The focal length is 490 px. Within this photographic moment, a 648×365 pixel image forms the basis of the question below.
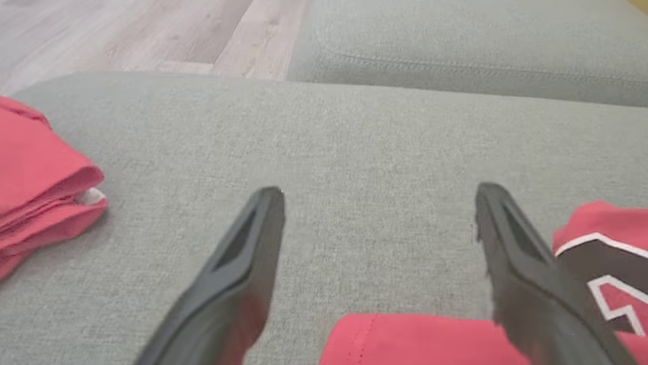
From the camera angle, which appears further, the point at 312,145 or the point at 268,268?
the point at 312,145

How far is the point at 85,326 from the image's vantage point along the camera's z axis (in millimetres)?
224

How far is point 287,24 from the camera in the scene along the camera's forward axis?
1.534 m

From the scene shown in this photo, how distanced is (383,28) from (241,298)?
55.8 centimetres

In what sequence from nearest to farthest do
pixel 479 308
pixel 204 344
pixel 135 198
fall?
pixel 204 344 → pixel 479 308 → pixel 135 198

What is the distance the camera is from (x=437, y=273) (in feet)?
0.795

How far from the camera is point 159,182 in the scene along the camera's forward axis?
302mm

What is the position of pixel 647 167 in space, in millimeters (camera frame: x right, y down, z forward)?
(225, -10, 316)

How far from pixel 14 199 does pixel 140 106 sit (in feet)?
0.500

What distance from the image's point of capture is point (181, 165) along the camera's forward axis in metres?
0.316

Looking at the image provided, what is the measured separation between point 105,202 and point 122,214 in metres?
0.011

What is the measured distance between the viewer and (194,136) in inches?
13.60

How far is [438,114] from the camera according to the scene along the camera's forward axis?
1.260ft

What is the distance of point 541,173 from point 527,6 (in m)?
0.431

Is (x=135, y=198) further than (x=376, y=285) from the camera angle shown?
Yes

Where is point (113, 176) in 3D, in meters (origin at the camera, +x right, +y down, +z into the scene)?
(-0.126, -0.004, 0.308)

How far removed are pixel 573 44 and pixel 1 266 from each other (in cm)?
61.2

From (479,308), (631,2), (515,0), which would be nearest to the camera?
(479,308)

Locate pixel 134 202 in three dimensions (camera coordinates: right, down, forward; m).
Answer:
(-0.106, 0.011, 0.288)

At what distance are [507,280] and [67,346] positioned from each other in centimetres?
20.0

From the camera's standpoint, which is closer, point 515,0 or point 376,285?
point 376,285

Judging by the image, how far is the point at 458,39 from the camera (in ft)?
1.894

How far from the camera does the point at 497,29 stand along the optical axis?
1.943 feet
